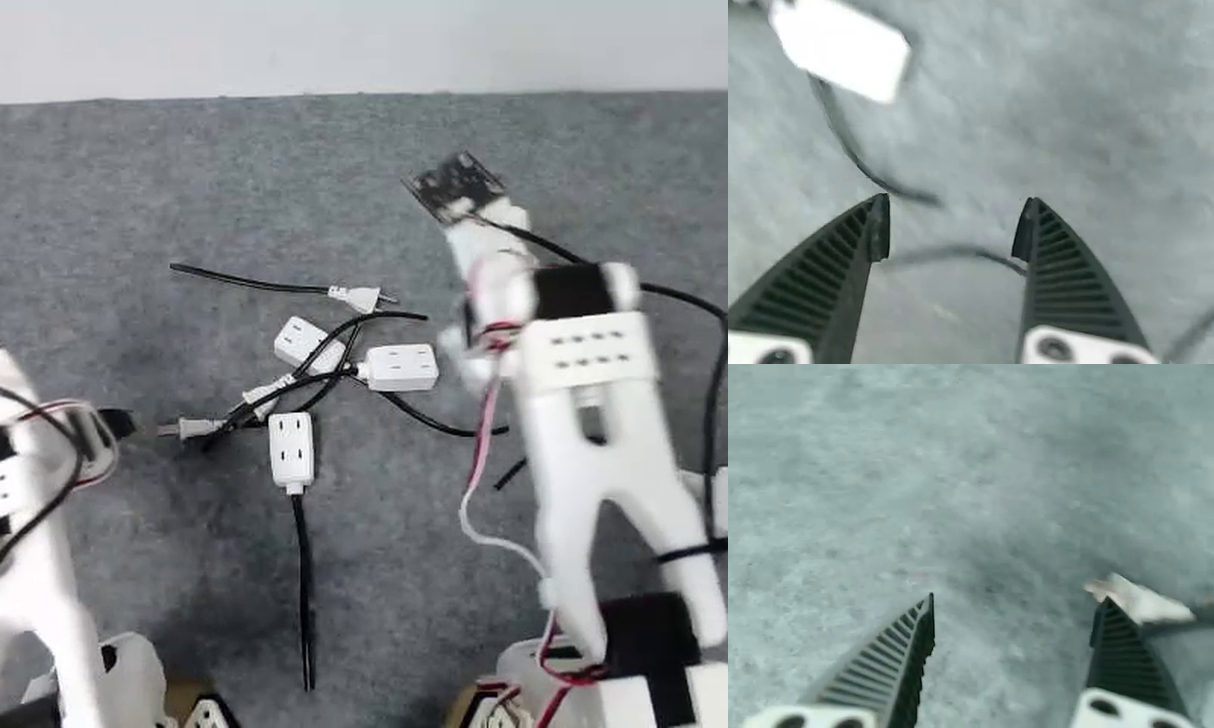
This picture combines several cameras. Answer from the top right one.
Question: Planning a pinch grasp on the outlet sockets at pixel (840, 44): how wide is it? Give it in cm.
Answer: That'd be about 3.6 centimetres.

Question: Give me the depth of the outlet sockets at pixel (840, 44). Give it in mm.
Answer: It's about 189 millimetres away.

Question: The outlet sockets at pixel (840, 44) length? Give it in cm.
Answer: close to 6.8 centimetres

